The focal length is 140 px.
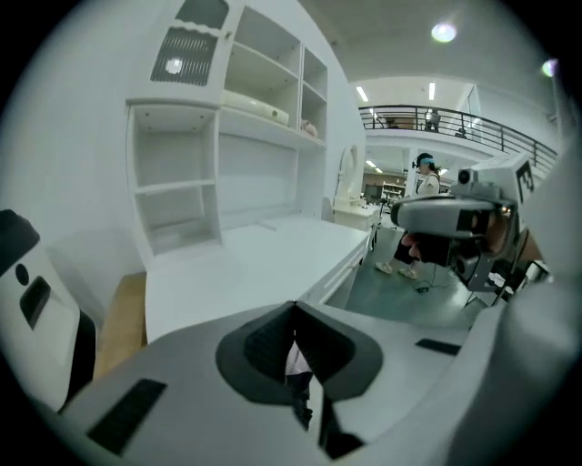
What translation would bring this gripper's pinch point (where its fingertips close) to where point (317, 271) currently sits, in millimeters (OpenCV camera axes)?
(73, 63, 300)

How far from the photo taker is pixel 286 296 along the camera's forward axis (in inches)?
12.24

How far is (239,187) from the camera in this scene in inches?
27.85

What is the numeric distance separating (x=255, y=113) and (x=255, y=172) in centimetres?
36.7

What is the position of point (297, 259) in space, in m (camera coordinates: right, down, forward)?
(0.021, 0.089, 0.467)

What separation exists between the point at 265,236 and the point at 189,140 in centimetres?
55.6

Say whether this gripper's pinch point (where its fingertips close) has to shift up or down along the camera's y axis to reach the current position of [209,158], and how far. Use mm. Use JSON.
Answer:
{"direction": "up", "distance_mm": 321}

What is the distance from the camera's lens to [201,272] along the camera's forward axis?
0.355 meters

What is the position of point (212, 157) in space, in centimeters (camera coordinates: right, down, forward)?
(-26.5, -25.8, 38.3)

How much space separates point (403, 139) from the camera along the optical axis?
229.9 cm

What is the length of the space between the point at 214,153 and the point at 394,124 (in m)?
4.087

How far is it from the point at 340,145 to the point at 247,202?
4.269 ft

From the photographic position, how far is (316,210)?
98.9cm

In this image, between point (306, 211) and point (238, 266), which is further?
point (306, 211)

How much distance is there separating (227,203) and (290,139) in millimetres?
503

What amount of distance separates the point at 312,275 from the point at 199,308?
0.303 m

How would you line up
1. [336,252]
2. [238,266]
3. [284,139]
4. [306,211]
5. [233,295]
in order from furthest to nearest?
[306,211] → [284,139] → [336,252] → [238,266] → [233,295]

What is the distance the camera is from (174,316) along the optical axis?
8.24 inches

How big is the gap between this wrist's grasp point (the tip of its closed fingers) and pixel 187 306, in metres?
0.295

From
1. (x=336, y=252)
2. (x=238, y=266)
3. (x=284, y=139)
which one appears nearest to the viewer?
(x=238, y=266)

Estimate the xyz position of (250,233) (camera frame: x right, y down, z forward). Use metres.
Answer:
(-0.205, -0.004, 0.663)

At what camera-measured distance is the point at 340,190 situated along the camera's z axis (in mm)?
1540

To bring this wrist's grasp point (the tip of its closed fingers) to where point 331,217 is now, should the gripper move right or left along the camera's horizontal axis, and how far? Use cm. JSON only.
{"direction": "right", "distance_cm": 43.3}

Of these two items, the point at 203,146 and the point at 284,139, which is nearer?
the point at 203,146

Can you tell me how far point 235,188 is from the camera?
2.260ft

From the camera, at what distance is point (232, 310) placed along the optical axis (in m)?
0.255

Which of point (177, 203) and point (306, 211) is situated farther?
point (306, 211)
